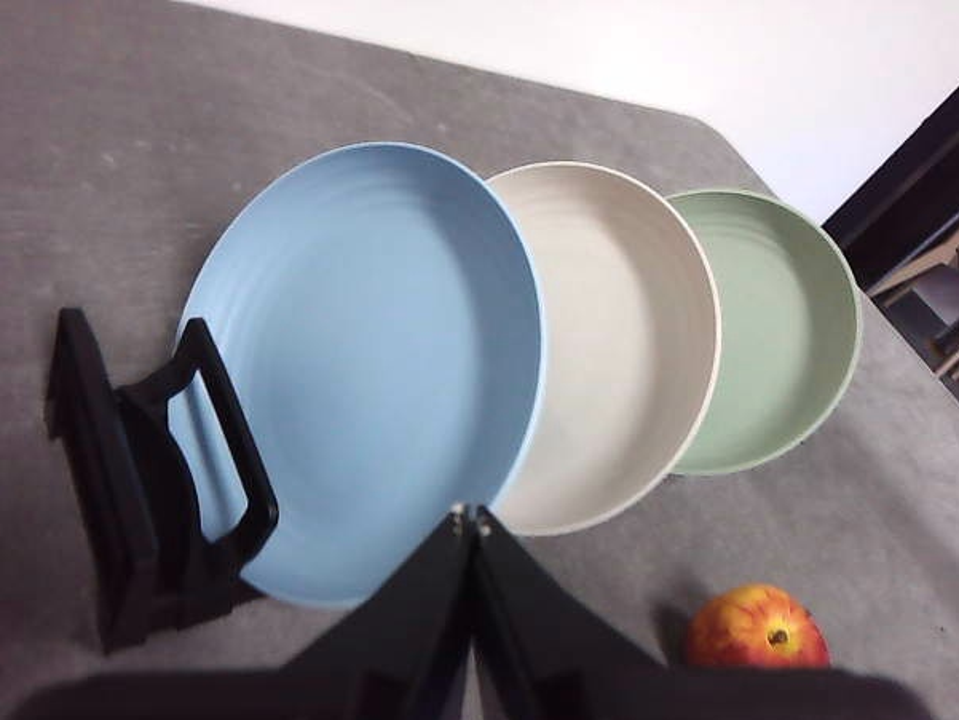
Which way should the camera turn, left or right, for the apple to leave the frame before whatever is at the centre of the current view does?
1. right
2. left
2.
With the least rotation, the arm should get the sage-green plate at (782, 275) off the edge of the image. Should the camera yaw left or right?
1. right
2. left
2.
